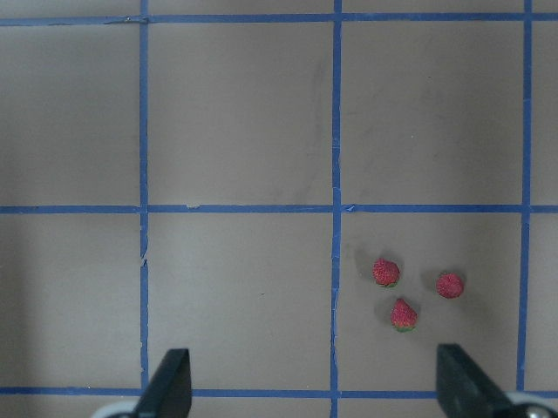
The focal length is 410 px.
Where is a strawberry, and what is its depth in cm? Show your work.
Pixel: (404, 315)
Edge pixels: (393, 308), (413, 328)
Apparent size = sqrt((413 - 393)^2 + (328 - 308)^2) = 28 px
Physical size: about 3.3 cm
Distance from the camera = focal length * physical size / apparent size = 410 * 3.3 / 28 = 48.3 cm
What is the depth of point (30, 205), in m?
0.52
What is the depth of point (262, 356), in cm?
51.8
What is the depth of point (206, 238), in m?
0.51
